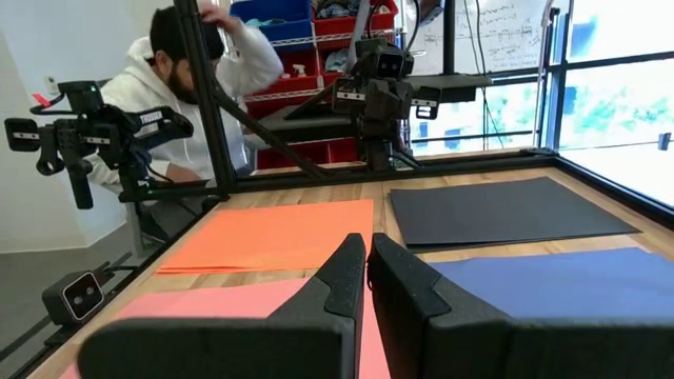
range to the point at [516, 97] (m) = 3.3
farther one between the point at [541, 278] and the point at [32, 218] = point at [32, 218]
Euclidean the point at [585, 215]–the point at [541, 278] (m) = 0.2
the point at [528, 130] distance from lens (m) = 3.5
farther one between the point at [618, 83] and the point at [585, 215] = point at [618, 83]
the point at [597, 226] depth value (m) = 0.5
